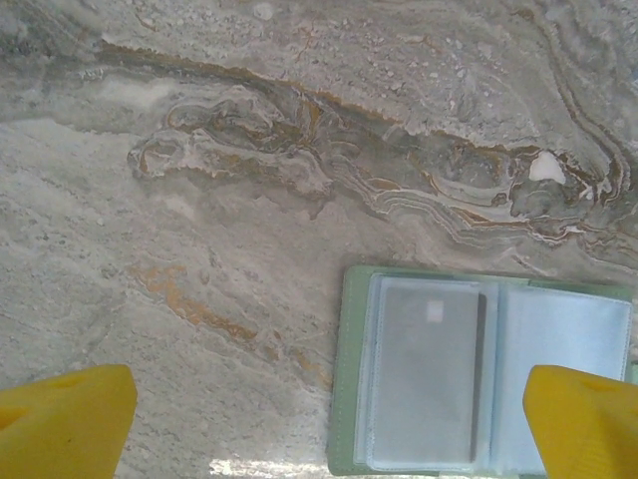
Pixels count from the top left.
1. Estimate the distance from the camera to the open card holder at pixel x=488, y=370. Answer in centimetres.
Roughly 20.1 centimetres
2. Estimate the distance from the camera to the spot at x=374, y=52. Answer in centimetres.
Roughly 21.6 centimetres
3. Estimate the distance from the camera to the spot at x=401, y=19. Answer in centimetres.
Roughly 21.8 centimetres
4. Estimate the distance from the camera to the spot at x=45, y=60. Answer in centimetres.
Roughly 20.1 centimetres
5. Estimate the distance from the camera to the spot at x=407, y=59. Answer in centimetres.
Roughly 21.7 centimetres
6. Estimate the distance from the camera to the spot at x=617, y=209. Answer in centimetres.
Roughly 22.1 centimetres
